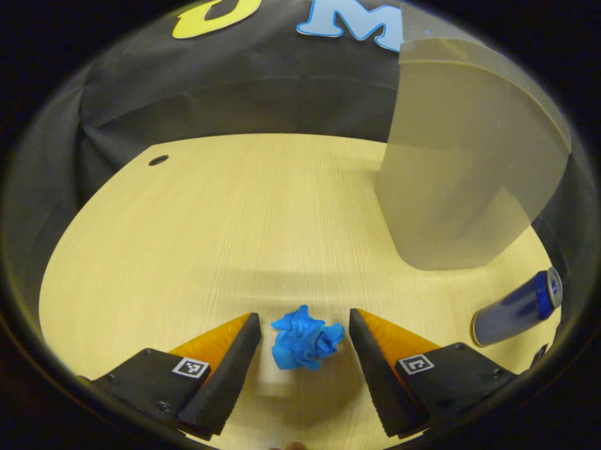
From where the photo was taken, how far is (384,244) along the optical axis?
0.218 m

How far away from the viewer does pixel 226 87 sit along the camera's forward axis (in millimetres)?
323

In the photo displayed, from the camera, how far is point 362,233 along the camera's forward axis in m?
0.230

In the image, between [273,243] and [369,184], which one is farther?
[369,184]

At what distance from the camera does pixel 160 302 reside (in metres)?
0.156

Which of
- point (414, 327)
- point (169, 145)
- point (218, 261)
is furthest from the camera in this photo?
point (169, 145)

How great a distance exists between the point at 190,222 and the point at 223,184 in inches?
3.60

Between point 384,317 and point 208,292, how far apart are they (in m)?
0.171

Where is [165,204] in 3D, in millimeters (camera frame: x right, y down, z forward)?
(-215, -39, 266)

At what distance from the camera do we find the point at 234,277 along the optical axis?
18.7 centimetres

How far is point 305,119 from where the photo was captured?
0.408 meters

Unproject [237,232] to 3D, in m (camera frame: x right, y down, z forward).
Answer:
(-0.074, 0.009, 0.228)

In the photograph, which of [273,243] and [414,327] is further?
[273,243]

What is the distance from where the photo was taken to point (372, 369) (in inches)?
2.92

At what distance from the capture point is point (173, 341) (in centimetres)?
12.7

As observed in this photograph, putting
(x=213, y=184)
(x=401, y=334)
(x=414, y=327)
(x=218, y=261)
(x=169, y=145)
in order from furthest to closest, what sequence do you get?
1. (x=169, y=145)
2. (x=213, y=184)
3. (x=218, y=261)
4. (x=414, y=327)
5. (x=401, y=334)

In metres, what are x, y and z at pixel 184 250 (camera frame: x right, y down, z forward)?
(-0.137, 0.033, 0.208)

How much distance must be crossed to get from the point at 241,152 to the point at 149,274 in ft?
1.006

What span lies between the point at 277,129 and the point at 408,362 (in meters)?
0.507

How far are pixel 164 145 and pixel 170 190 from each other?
0.904 feet

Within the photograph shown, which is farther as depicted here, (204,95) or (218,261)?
(204,95)

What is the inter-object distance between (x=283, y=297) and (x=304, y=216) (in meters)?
0.118

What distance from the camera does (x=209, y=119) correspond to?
378 mm
